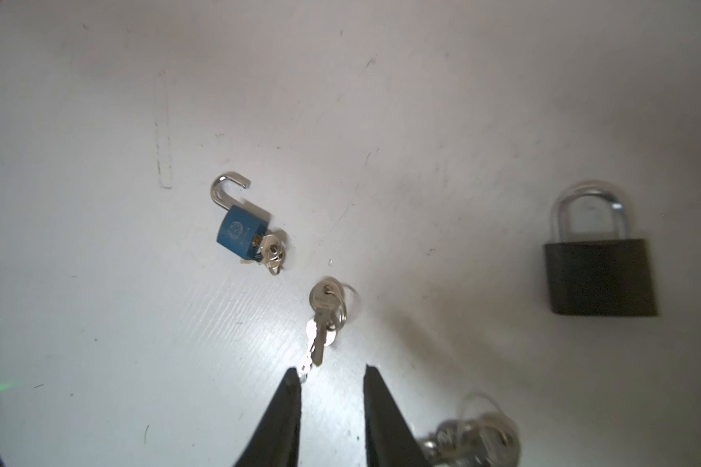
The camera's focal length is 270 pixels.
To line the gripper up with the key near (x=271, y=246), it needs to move 3.4 cm to the left.
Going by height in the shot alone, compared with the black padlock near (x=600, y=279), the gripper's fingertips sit lower.
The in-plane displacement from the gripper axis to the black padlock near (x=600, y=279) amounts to 11.0 cm to the right and 2.3 cm up.
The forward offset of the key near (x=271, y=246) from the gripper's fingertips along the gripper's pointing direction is 7.6 cm.
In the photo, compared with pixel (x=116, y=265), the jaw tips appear lower.
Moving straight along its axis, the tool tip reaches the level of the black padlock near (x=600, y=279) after 2.5 cm.
